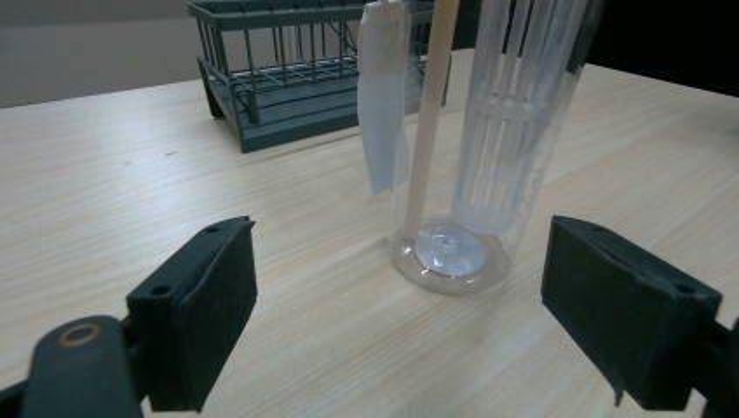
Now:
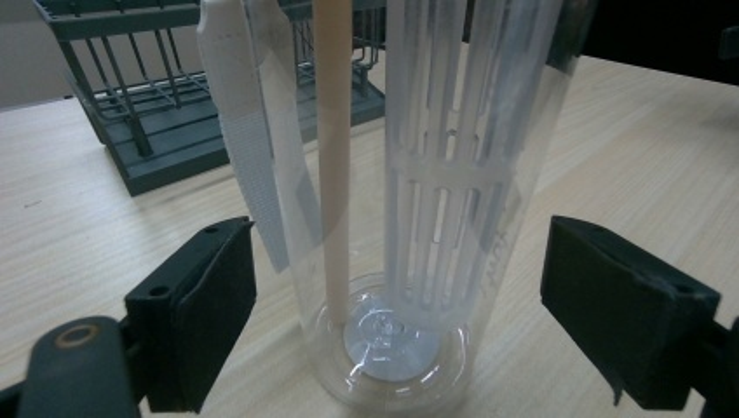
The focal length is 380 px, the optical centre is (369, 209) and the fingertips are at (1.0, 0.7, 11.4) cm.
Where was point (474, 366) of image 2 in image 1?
[511, 273]
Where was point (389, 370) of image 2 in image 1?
[449, 269]
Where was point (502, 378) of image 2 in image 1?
[531, 282]
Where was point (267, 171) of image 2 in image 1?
[386, 117]
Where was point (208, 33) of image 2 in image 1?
[369, 22]
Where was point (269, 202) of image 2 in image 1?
[383, 140]
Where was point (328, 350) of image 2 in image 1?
[404, 256]
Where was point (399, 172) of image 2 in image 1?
[478, 114]
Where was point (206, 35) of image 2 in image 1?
[367, 25]
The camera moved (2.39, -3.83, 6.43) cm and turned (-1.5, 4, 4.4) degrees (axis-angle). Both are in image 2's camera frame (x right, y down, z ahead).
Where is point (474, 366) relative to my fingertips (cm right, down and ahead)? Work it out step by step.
Match in image 1: (511, 273)
Lens distortion: small
Without the rotation = (511, 273) rotated by (1.5, -4, -4.4) degrees = (485, 252)
Parallax in y = 252 - 366 = -114 px
Pixels from centre = 252 - 209 = 43 px
Depth = (focal length * move down - pixels from centre * move ahead) / parallax = (380 * (-3.83) - 43 * 6.43) / (-114) = (-1455.4 - 276.49) / (-114) = -1731.89 / (-114) = 15.2 cm
Right of the camera = (x - centre x) * depth / focal length = (474 - 369) * 15.2 / 380 = 4.2 cm
Down from the camera = (y - centre y) * depth / focal length = (366 - 209) * 15.2 / 380 = 6.3 cm
From the fingertips = (right, down, depth) - fingertips = (4.2, 6.3, 15.2) - (1.0, 0.7, 11.4) = (3.2, 5.6, 3.8) cm
Between the fingers? no
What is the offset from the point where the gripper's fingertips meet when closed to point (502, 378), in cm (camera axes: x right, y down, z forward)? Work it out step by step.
Match in image 1: (531, 282)
Lens distortion: small
Without the rotation = (531, 282) rotated by (1.5, -4, -4.4) degrees = (504, 259)
Parallax in y = 259 - 378 = -119 px
Pixels from centre = 259 - 209 = 50 px
Depth = (focal length * move down - pixels from centre * move ahead) / parallax = (380 * (-3.83) - 50 * 6.43) / (-119) = (-1455.4 - 321.5) / (-119) = -1776.9 / (-119) = 14.9 cm
Right of the camera = (x - centre x) * depth / focal length = (502 - 369) * 14.9 / 380 = 5.2 cm
Down from the camera = (y - centre y) * depth / focal length = (378 - 209) * 14.9 / 380 = 6.6 cm
From the fingertips = (right, down, depth) - fingertips = (5.2, 6.6, 14.9) - (1.0, 0.7, 11.4) = (4.2, 5.9, 3.5) cm
Between the fingers? no
